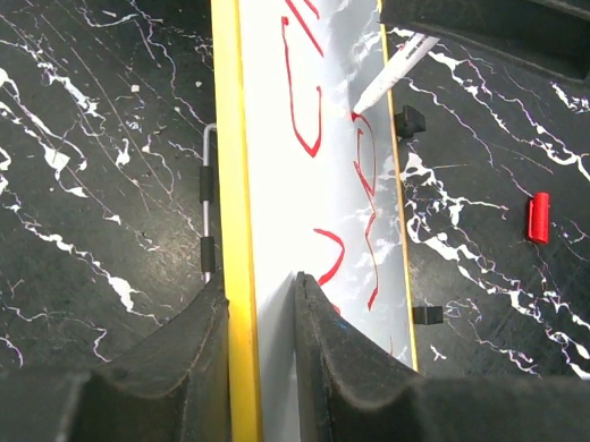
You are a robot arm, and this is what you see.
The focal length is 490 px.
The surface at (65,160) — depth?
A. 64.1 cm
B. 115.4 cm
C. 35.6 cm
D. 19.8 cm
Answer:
C
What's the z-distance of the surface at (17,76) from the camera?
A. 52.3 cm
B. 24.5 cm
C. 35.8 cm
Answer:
C
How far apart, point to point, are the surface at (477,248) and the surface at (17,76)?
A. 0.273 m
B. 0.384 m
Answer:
B
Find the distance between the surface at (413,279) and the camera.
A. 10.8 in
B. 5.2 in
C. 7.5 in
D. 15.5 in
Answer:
D
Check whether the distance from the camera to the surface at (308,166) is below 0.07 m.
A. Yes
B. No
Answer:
B
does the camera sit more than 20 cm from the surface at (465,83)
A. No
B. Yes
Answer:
B
